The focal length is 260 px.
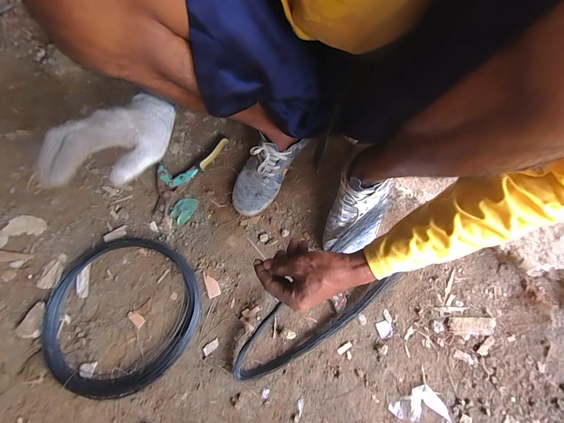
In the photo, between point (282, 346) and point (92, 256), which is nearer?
point (282, 346)

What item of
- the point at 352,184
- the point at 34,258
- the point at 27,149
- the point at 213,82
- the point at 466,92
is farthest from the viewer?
the point at 27,149

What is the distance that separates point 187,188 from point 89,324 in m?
0.35

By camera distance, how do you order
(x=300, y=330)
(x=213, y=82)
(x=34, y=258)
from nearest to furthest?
(x=213, y=82) < (x=300, y=330) < (x=34, y=258)

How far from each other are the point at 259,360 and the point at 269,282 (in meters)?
0.25

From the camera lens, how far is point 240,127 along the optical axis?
65.0 centimetres

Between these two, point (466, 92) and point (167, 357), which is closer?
point (466, 92)

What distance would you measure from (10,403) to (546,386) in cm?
103.5

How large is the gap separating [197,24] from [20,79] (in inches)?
36.66

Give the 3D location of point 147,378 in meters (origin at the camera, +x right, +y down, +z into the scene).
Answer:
(-0.257, 0.319, 0.499)

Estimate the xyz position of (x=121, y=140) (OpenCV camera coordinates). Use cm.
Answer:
(-20.0, -8.8, 32.7)

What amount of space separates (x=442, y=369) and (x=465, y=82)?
22.23 inches

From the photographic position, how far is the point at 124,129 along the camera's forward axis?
323mm

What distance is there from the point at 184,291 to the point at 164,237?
0.442 feet

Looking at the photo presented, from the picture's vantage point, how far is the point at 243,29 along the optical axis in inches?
9.70

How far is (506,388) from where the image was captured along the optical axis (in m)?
0.50

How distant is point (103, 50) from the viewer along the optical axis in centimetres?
19.7

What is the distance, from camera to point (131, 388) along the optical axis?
19.46 inches

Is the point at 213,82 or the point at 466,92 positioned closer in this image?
the point at 466,92

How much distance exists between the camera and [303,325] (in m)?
0.54

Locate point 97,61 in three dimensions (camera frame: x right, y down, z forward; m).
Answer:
(-0.147, -0.119, 0.208)

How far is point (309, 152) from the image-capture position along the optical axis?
0.62 metres

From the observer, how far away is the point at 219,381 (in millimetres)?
502
